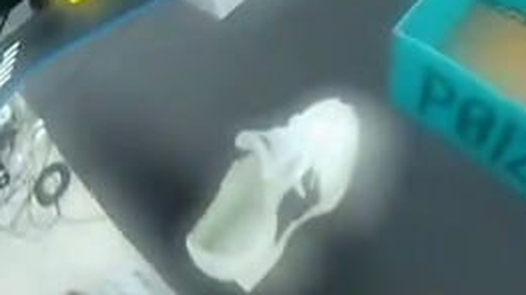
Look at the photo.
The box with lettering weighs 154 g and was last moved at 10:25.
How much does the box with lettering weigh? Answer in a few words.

It weighs 154 g.

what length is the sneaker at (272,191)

27.0 cm.

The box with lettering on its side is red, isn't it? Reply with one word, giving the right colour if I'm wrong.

Teal

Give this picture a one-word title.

Footwear

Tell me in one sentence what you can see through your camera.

A pale, shoe-like object lies on a dark grey surface, with part of a teal box with dark lettering at the right and some cables at the left.

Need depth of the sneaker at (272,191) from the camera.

47.7 cm.

